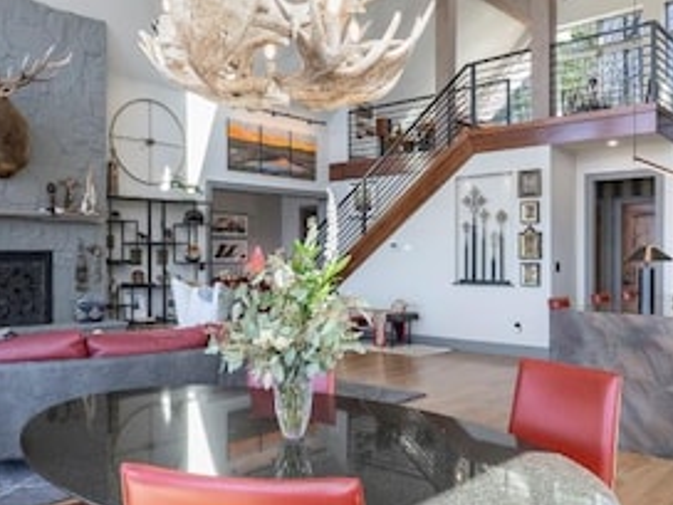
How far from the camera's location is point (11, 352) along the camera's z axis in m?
3.89

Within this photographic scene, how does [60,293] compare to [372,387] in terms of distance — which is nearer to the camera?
[372,387]

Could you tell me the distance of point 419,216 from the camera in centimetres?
967

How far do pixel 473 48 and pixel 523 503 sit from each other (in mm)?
12199

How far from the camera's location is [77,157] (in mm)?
8350

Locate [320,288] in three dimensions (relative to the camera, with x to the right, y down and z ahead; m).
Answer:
(-0.04, 0.10, 1.91)

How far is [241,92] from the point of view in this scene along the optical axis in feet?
12.0

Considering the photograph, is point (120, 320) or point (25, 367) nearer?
point (25, 367)

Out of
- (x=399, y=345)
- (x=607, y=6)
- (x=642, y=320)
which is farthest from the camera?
(x=607, y=6)

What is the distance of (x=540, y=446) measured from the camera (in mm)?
2085

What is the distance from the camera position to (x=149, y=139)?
9.34 meters

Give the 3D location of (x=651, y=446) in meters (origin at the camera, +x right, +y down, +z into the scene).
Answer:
(2.08, 1.28, 4.38)

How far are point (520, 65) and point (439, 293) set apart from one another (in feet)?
18.2

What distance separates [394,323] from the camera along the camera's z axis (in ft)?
31.5

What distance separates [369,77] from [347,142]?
793 centimetres

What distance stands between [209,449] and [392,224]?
7.87 m

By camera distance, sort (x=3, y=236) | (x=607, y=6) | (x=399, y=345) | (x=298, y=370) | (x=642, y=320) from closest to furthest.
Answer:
(x=298, y=370) → (x=642, y=320) → (x=3, y=236) → (x=399, y=345) → (x=607, y=6)

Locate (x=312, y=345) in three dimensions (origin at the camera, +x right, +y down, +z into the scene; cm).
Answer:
(-6, 26, 191)

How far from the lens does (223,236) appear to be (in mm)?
11559

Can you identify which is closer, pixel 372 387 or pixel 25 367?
pixel 25 367

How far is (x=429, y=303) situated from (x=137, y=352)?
591cm

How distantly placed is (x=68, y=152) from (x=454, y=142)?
487cm

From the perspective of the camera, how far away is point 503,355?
8.65 m
